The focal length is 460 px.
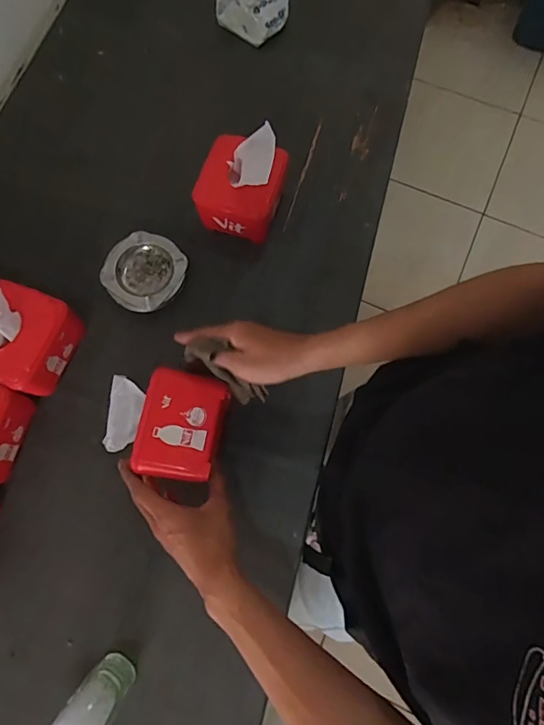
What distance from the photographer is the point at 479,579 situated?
10.47 inches

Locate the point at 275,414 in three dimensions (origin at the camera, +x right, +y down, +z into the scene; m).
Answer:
(0.005, 0.071, 0.666)

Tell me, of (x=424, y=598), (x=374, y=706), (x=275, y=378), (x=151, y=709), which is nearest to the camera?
(x=424, y=598)

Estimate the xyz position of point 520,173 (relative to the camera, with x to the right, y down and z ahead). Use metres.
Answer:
(0.836, -0.638, 1.507)

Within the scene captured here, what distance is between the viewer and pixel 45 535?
63.9 cm

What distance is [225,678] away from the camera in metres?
0.585

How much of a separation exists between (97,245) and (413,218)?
111.5 cm

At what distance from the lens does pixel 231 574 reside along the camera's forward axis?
48.1cm

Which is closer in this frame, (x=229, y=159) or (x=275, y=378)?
(x=275, y=378)

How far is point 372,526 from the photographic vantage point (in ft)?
1.301

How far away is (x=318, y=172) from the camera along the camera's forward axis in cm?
75.2

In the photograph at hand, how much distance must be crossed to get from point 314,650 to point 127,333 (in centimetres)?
47.8

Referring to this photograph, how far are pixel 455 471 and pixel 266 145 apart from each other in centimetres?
48.1

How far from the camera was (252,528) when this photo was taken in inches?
25.17

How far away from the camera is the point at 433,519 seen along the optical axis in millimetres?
319

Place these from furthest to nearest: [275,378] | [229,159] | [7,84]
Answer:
1. [7,84]
2. [229,159]
3. [275,378]

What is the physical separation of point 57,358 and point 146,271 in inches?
6.98

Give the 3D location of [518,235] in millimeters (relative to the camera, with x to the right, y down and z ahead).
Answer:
(845, -439, 1559)

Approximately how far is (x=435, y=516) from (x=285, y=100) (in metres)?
0.898

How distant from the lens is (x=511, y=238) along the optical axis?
5.152ft

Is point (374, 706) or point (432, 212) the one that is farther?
point (432, 212)

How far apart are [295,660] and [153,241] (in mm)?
552

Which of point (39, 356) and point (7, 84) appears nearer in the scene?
point (39, 356)
